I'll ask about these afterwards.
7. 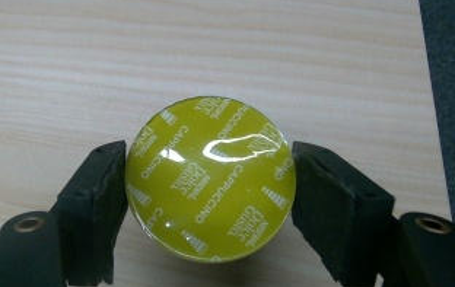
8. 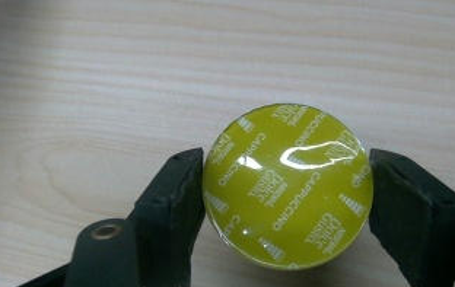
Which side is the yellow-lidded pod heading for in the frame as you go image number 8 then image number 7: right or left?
left
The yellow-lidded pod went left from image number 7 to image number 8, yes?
no
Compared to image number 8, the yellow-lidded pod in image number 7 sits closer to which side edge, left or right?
left
